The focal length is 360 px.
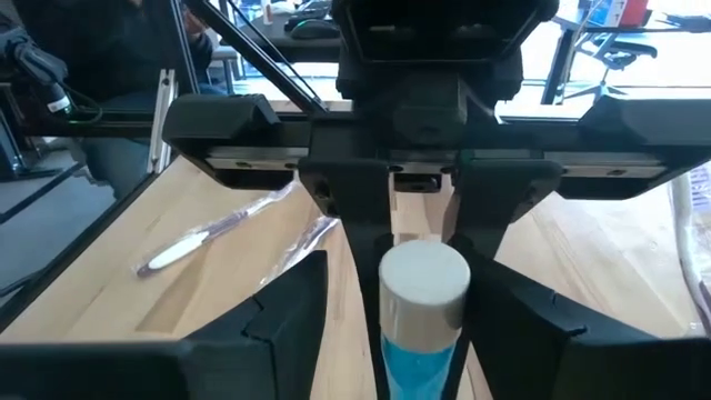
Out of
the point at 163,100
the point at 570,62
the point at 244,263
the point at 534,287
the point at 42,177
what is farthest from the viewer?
the point at 570,62

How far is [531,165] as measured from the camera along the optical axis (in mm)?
108

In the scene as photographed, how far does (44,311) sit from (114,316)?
0.061 metres

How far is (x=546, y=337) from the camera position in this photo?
0.205 ft

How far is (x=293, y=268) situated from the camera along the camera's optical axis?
8.8cm

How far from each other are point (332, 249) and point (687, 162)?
285 mm

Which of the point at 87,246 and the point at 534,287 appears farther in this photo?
the point at 87,246

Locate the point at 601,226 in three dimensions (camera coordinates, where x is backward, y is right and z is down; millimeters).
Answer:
(-387, 260, 30)

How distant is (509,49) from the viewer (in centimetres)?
10.9

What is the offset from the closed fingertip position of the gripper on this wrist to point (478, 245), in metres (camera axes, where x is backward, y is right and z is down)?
(-0.009, 0.028, -0.003)

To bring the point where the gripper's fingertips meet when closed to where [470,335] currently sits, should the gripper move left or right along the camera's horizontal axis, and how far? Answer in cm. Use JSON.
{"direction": "right", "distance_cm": 1.8}

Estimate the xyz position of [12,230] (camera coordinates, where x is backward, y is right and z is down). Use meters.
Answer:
(-1.623, -1.605, 0.145)

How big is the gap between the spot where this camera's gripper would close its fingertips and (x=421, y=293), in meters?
0.029

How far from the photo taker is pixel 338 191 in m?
0.114

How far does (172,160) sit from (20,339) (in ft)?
0.936

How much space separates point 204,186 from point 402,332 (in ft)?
1.396

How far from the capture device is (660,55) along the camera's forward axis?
2.668 metres

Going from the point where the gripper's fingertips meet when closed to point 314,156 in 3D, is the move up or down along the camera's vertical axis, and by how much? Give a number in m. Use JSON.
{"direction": "up", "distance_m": 0.032}

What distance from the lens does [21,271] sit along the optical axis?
141.6cm

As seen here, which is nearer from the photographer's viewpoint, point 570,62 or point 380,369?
point 380,369

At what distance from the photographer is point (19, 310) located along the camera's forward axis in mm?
292

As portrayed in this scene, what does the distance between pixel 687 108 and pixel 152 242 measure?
1.346 ft

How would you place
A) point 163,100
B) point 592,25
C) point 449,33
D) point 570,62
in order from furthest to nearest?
point 570,62
point 592,25
point 163,100
point 449,33

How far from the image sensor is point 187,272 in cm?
32.9

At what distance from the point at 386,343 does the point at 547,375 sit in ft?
0.131

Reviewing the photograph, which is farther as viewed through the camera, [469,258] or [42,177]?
[42,177]

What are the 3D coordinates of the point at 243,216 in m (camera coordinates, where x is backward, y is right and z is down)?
(-0.397, -0.132, 0.019)
